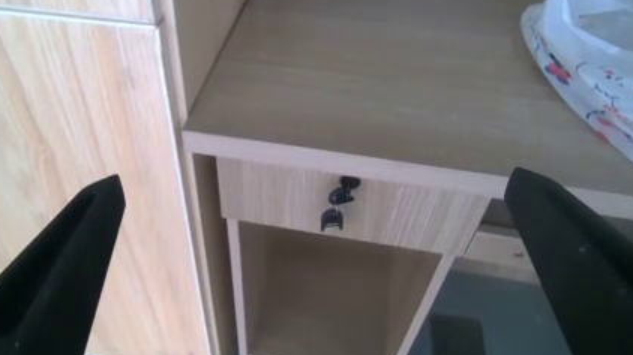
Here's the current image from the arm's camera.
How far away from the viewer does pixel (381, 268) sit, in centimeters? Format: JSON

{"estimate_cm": 109.7}

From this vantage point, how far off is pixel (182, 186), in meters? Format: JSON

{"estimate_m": 0.561}

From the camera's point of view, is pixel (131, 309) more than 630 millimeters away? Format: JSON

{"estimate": true}

